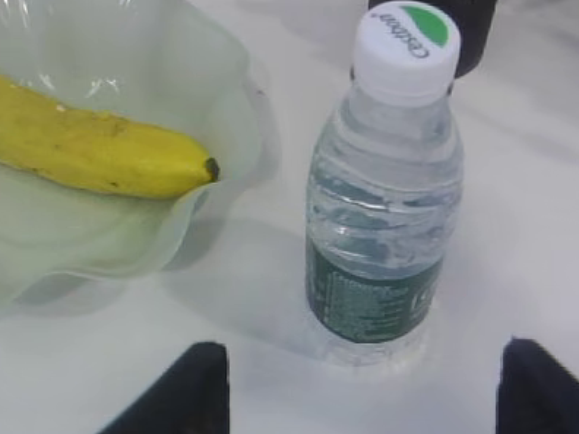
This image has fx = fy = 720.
The point at (528, 250) closer than the point at (388, 69)?
[A] Yes
[B] No
B
What's the z-distance of the point at (82, 342) from the camera?
[A] 34.8 cm
[B] 16.7 cm
A
Depth comparison between the point at (455, 193) and the point at (209, 145): which is farther?
[A] the point at (209, 145)
[B] the point at (455, 193)
A
Tell me how far into the scene the point at (247, 367) sits, measured from the camera.
[A] 8.7 cm
[B] 17.2 cm
[C] 33.8 cm
[D] 4.4 cm
C
Report the depth value at the point at (53, 303).
[A] 36.0 cm
[B] 20.8 cm
A
Taking depth into account, what's the distance between the point at (247, 367) and the point at (528, 250)?
[A] 3.8 cm
[B] 1.8 cm
[C] 15.9 cm
[D] 7.7 cm
C
Work out how far the point at (388, 69) is from the point at (455, 193).
[A] 6.8 cm
[B] 10.0 cm
A
